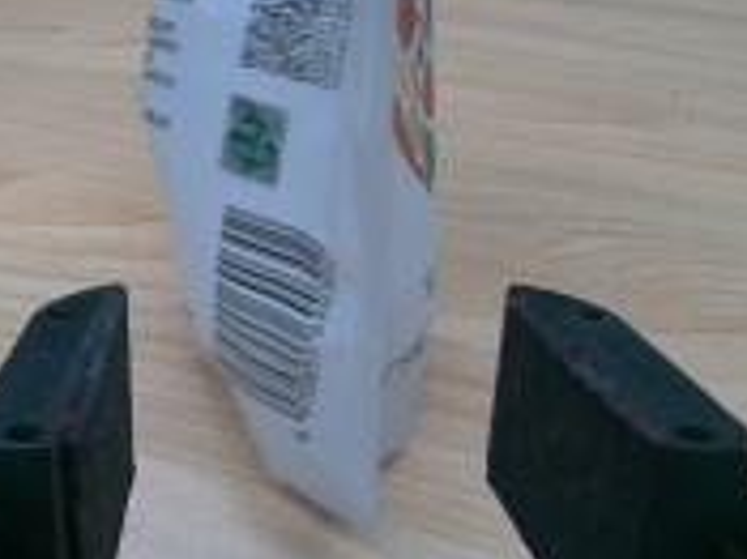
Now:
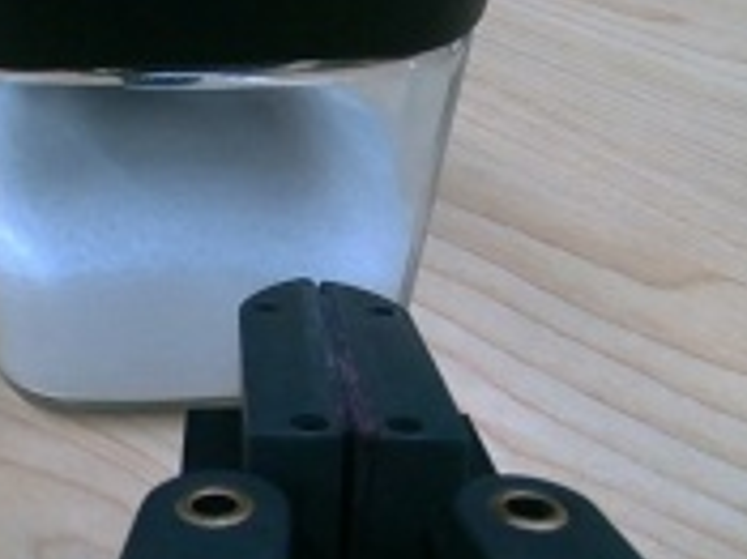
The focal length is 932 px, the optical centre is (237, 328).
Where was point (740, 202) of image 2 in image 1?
[57, 129]
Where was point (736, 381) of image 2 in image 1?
[13, 227]
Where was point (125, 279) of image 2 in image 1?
out of view
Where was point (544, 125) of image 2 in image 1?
out of view
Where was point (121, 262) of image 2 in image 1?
out of view
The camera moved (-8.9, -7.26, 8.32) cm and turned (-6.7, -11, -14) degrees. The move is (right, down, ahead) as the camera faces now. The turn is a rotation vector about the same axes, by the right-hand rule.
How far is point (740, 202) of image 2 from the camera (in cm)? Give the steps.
Match in image 1: (57, 129)
Lens distortion: small
Corrected for the turn = (57, 129) rotated by (6.7, 11, 14) degrees = (301, -1)
Shift in x = 301 − 740 = -439 px
Pixels from centre = 301 − 237 = 64 px
Depth = (focal length × move right − pixels from centre × move ahead) ÷ shift = (932 × (-8.9) − 64 × 8.32) ÷ (-439) = (-8294.8 − 532.48) ÷ (-439) = -8827.28 ÷ (-439) = 20.1 cm
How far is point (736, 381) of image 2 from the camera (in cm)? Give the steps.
Match in image 1: (13, 227)
Lens distortion: small
Corrected for the turn = (13, 227) rotated by (6.7, 11, 14) degrees = (236, 90)
Shift in x = 236 − 736 = -500 px
Pixels from centre = 236 − 237 = -1 px
Depth = (focal length × move right − pixels from centre × move ahead) ÷ shift = (932 × (-8.9) − (-1) × 8.32) ÷ (-500) = (-8294.8 − (-8.32)) ÷ (-500) = -8286.48 ÷ (-500) = 16.6 cm
